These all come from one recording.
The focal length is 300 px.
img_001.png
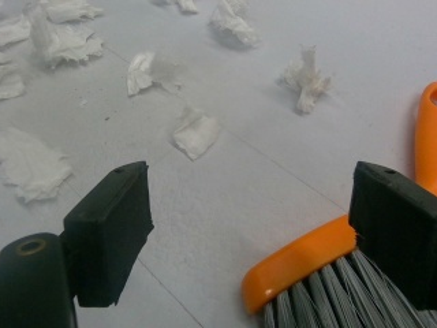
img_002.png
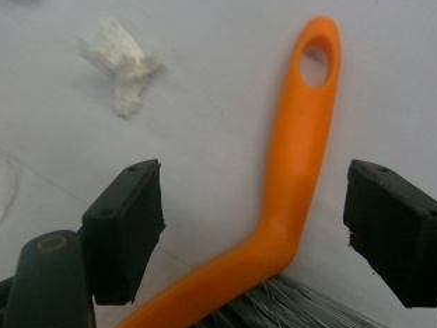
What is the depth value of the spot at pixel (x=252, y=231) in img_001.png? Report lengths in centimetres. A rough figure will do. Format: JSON {"value_cm": 15}
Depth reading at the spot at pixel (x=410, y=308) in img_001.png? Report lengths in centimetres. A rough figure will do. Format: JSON {"value_cm": 12}
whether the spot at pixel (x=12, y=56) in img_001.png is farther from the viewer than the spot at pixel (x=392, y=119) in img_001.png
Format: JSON {"value": true}
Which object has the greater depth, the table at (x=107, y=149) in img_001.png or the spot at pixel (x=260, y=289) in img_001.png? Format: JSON {"value": "table at (x=107, y=149) in img_001.png"}
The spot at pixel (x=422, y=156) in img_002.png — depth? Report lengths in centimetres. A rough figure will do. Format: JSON {"value_cm": 14}
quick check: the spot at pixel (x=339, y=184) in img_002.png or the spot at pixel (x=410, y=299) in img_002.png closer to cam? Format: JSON {"value": "spot at pixel (x=410, y=299) in img_002.png"}
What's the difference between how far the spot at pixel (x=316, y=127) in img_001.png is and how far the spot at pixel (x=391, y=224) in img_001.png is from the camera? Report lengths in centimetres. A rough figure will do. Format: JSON {"value_cm": 12}
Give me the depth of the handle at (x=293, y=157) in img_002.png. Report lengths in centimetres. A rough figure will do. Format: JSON {"value_cm": 13}
